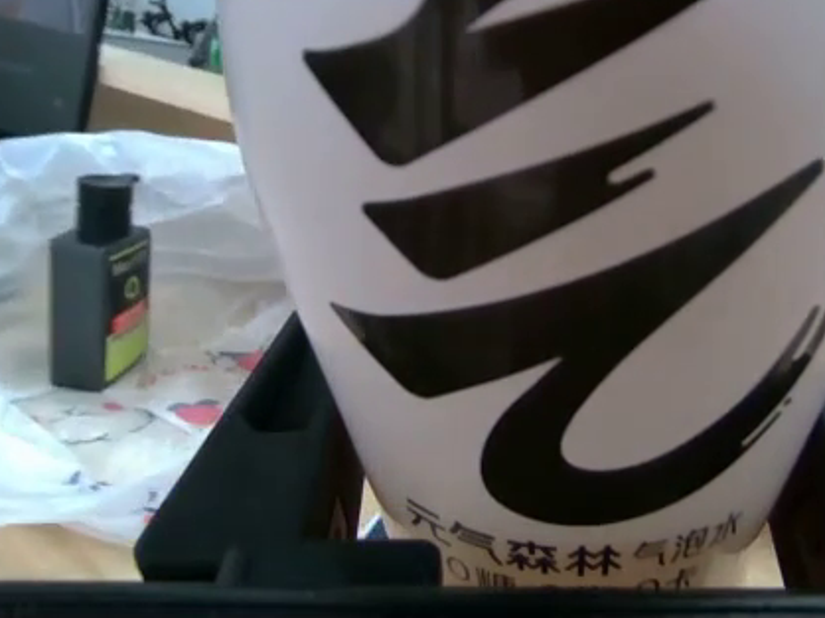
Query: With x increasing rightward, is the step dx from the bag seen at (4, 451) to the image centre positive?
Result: yes
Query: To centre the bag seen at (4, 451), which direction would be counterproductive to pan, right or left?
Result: right
